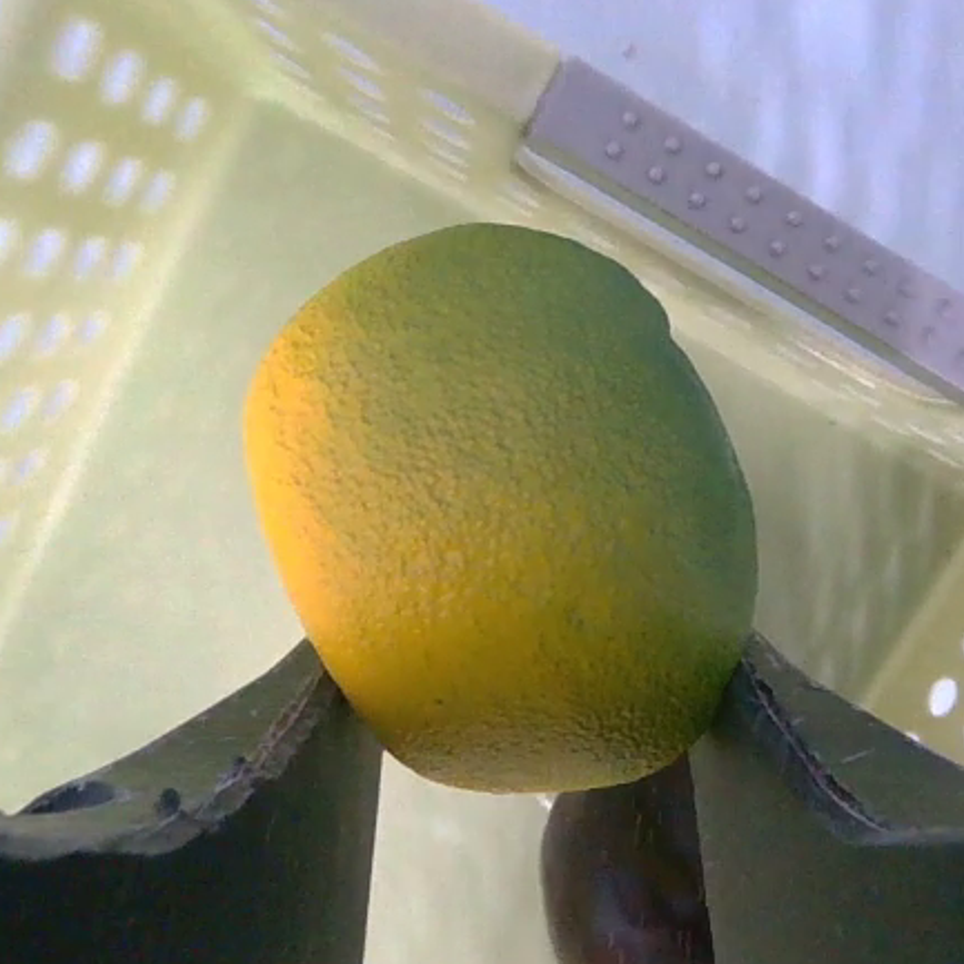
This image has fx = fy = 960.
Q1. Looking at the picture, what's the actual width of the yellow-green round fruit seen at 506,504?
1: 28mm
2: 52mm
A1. 2

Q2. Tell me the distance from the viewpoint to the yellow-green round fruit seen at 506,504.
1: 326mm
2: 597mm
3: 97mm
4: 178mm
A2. 3

